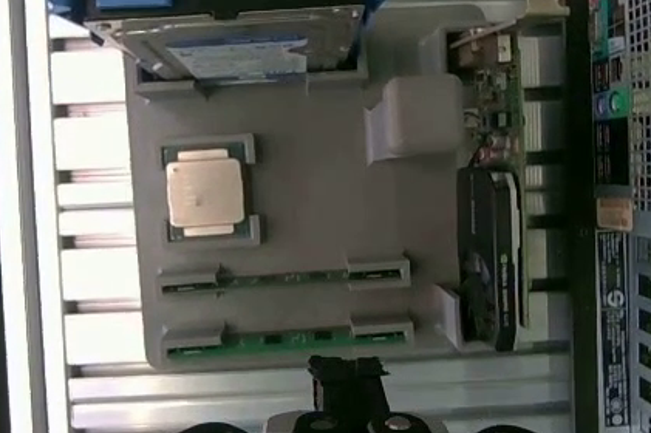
### If the blue-labelled hard drive and the square silver processor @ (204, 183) were lined up directly in front of the lens without changing how far each is from it, which would stay fully visible, the square silver processor or the blue-labelled hard drive?
the blue-labelled hard drive

### Cropping in from just one edge, from which edge, bottom or top, would the square silver processor survive longer than the blue-labelled hard drive?
top

### If they were exactly equal in size, which would fill less of the frame: the square silver processor or the blue-labelled hard drive?
the square silver processor

